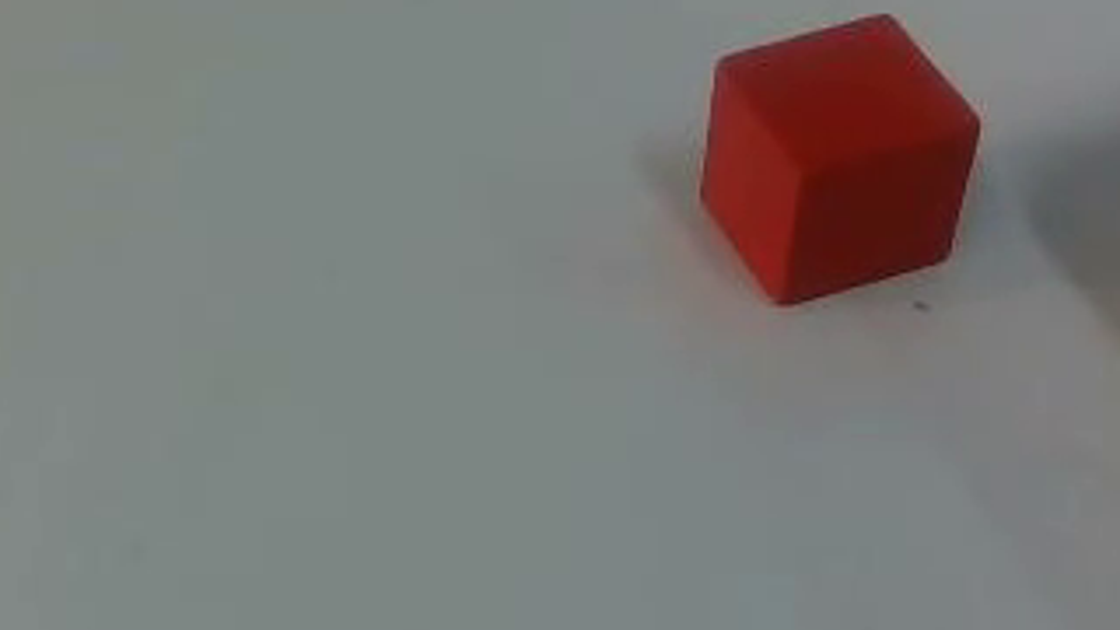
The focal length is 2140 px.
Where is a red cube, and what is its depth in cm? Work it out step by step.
Pixel: (841, 159)
Opposite edges: (700, 196), (977, 121)
Span in the image = sqrt((977 - 700)^2 + (196 - 121)^2) = 287 px
Physical span: about 7.5 cm
Distance from the camera = focal length * physical span / span in the image = 2140 * 7.5 / 287 = 55.9 cm
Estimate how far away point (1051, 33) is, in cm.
62.7
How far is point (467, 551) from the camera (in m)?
0.510
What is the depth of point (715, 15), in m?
0.640
